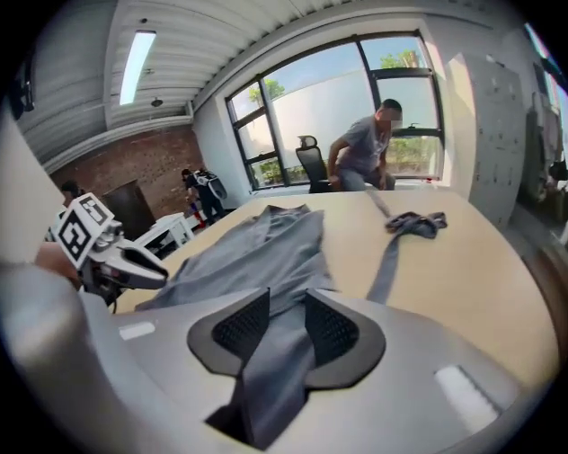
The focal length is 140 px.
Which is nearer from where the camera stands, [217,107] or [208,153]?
[217,107]

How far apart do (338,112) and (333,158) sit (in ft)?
3.637

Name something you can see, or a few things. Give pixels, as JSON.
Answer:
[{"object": "ceiling strip light", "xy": [137, 59]}]

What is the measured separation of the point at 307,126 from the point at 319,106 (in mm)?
346

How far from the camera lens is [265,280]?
0.222m

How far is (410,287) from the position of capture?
0.469 feet

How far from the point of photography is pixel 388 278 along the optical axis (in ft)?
0.561

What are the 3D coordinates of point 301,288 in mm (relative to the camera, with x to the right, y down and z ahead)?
(24, 84, 176)

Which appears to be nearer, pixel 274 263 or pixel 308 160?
pixel 274 263

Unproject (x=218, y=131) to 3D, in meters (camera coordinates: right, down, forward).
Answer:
(-1.309, -1.873, 2.204)

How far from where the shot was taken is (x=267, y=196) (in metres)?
2.478

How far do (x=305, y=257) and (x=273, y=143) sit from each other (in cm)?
242.9

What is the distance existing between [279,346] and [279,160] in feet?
8.236

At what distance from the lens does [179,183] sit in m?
2.465

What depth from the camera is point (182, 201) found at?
2582 mm

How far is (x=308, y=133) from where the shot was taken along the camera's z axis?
182.5 centimetres

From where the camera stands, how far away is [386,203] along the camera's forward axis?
362 millimetres

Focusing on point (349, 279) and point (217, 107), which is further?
point (217, 107)
